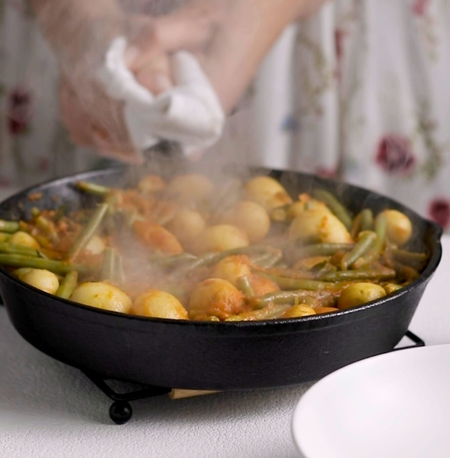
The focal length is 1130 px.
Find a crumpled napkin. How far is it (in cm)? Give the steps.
Position in the image: (167, 107)
Edges: (101, 68), (221, 133)
Size in pixels = √((221 − 101)² + (133 − 68)²) = 136 px
Actual size ≈ 10.5 cm
Distance from the camera = focal length × actual size / size in pixels = 1130 × 10.5 / 136 = 87.2 cm
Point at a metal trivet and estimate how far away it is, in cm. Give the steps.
Position in the image: (124, 399)
Edges: (108, 397), (424, 342)
Size in pixels = √((424 − 108)² + (397 − 342)²) = 321 px
Actual size ≈ 19.2 cm
Distance from the camera = focal length × actual size / size in pixels = 1130 × 19.2 / 321 = 67.6 cm
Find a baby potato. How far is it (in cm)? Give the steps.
Position in the image: (102, 297)
Edges: (74, 291), (132, 303)
Size in pixels = √((132 − 74)² + (303 − 291)²) = 59 px
Actual size ≈ 3.7 cm
Distance from the camera = focal length × actual size / size in pixels = 1130 × 3.7 / 59 = 70.9 cm
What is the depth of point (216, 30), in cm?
101.4
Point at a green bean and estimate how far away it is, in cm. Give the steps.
Position in the image: (293, 297)
Edges: (252, 301), (339, 292)
Size in pixels = √((339 − 252)² + (301 − 292)²) = 87 px
Actual size ≈ 5.5 cm
Distance from the camera = focal length × actual size / size in pixels = 1130 × 5.5 / 87 = 71.4 cm
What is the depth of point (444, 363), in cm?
66.4
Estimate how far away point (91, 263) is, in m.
0.758
